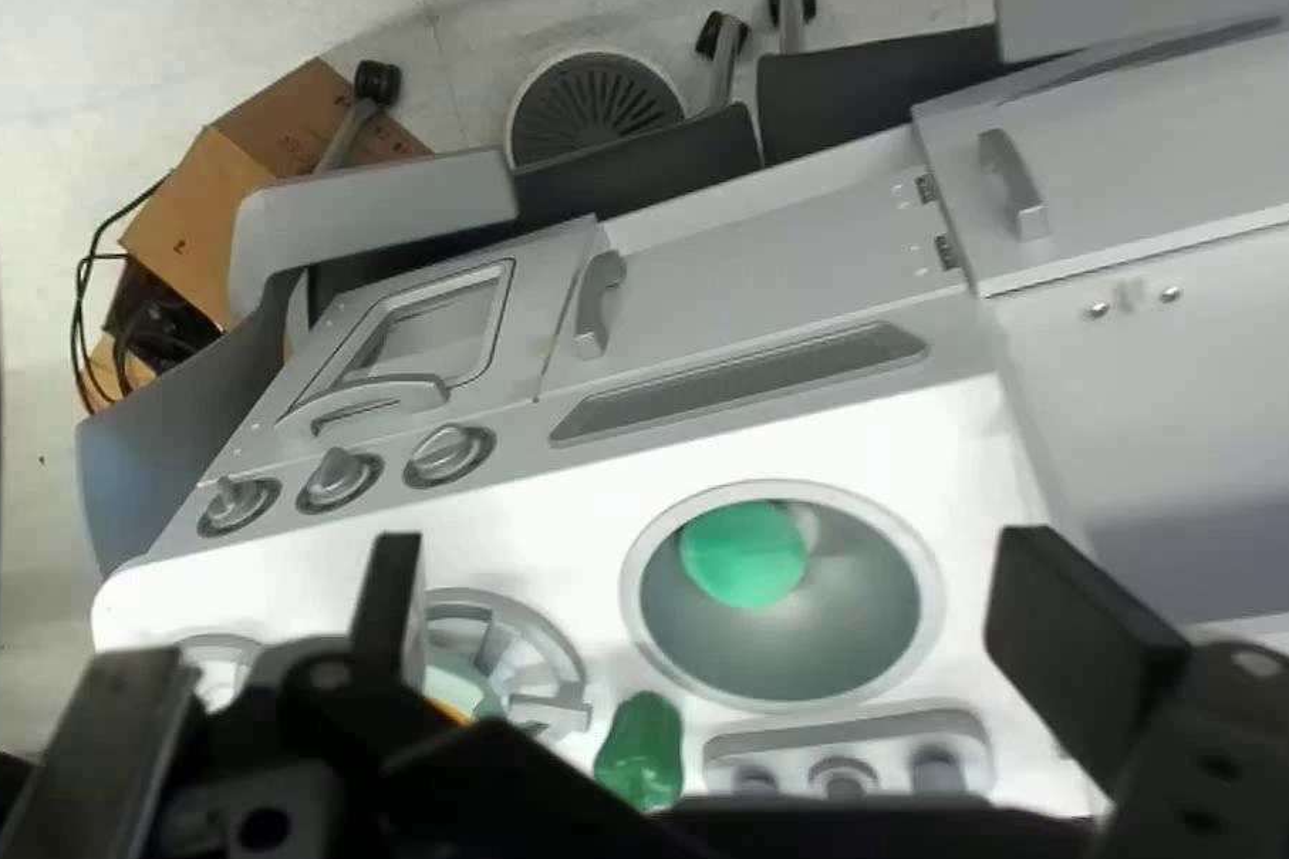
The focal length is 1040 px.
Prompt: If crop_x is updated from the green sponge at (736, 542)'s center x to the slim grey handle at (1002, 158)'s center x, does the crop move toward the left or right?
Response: right

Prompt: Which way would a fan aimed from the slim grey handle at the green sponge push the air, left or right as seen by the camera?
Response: left

